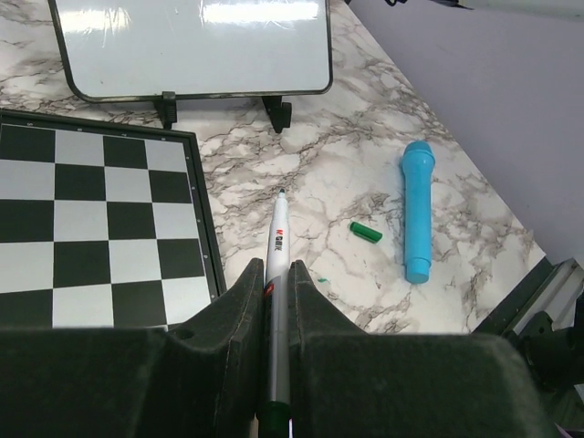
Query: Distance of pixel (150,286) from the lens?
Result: The camera is 270 mm from pixel (150,286).
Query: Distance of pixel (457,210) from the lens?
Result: The camera is 578 mm from pixel (457,210).
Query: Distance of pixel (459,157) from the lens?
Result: The camera is 681 mm from pixel (459,157).
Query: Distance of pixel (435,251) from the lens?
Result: The camera is 494 mm from pixel (435,251).
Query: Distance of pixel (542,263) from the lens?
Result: The camera is 636 mm from pixel (542,263).
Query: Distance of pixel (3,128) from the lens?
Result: The camera is 279 mm from pixel (3,128).
